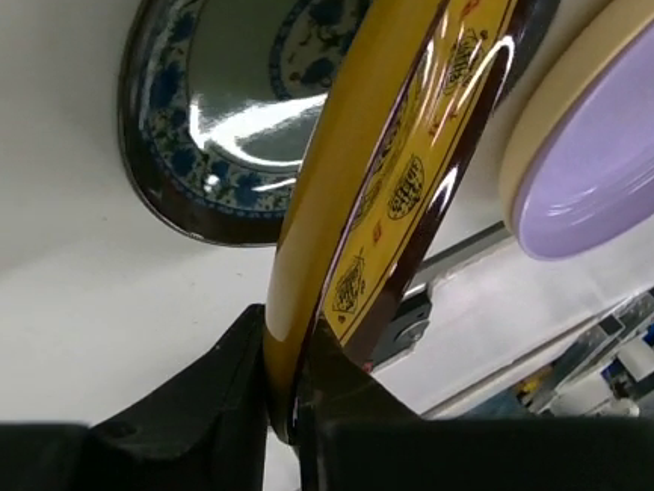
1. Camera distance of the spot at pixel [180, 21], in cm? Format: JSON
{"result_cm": 14.3}
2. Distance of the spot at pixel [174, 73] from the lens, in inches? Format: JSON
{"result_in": 6.1}
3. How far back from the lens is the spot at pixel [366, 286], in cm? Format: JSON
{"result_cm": 18.9}
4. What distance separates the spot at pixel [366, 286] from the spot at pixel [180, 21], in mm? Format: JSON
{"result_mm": 95}
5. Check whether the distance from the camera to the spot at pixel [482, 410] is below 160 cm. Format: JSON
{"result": true}
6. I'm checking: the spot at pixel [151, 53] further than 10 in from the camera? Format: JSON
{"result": false}
